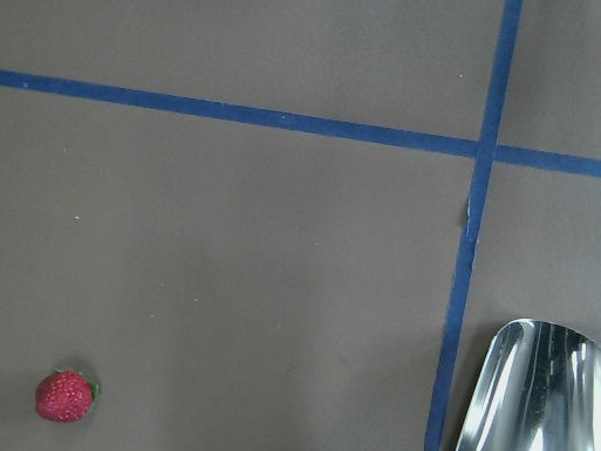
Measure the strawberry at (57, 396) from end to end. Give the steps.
Actual size ≈ 3.5 cm
Endpoints: (35, 396), (96, 396)
Apparent size = 96 - 35 = 61 px
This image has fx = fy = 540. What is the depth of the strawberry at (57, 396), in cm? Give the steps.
Distance from the camera = focal length * actual size / apparent size = 540 * 3.5 / 61 = 31.0 cm
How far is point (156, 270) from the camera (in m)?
0.334
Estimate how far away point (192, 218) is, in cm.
33.2
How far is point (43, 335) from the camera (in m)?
0.341
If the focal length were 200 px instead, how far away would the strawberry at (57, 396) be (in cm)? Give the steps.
Distance from the camera = focal length * actual size / apparent size = 200 * 3.5 / 61 = 11.5 cm
